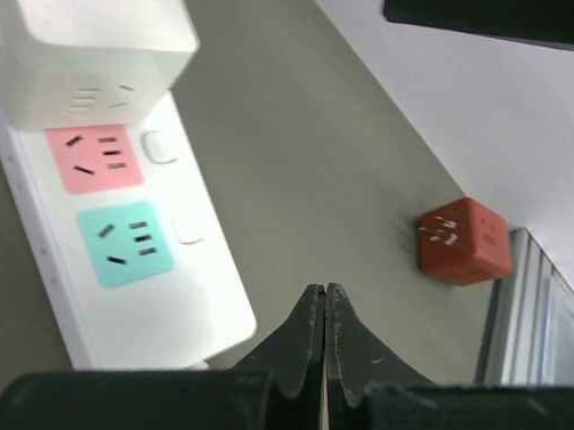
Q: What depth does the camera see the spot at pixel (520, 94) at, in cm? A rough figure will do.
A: 43 centimetres
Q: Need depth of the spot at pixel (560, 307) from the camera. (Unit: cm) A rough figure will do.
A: 52 centimetres
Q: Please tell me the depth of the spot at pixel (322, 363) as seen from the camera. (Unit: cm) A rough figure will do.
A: 8 centimetres
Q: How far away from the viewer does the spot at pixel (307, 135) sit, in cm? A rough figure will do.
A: 34 centimetres
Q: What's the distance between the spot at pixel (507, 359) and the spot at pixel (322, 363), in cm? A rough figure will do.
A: 41 centimetres
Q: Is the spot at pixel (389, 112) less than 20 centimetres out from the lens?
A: nope
